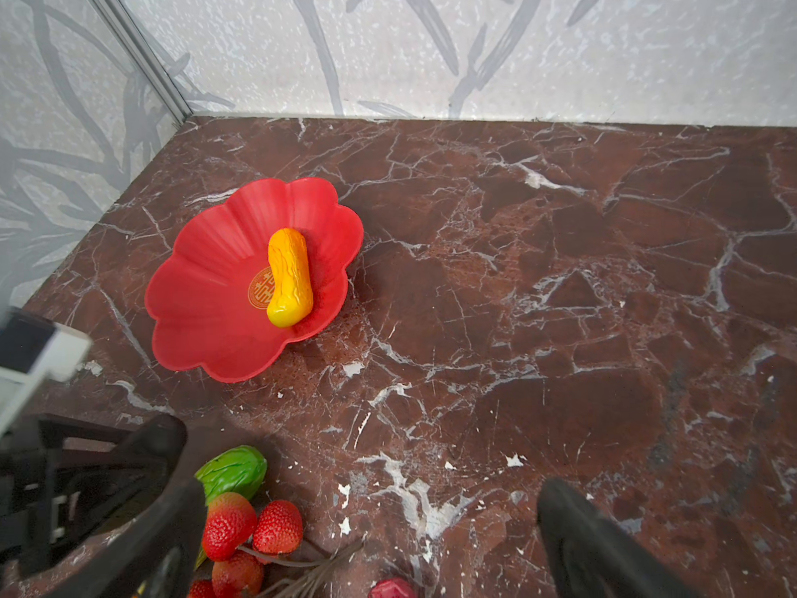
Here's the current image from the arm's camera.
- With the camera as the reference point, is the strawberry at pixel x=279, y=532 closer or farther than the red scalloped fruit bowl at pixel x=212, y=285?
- Closer.
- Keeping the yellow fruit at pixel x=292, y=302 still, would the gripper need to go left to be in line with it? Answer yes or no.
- Yes.
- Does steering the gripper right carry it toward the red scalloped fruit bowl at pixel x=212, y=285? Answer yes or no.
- No.
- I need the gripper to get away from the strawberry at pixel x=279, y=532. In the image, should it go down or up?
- Up.
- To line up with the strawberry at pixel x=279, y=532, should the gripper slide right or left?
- Left.
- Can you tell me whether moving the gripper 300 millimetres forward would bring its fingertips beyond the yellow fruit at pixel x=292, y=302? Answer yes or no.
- Yes.
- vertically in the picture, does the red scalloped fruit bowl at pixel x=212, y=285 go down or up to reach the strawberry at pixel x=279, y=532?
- Down.
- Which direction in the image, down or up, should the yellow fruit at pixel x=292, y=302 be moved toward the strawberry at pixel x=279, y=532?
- Down.
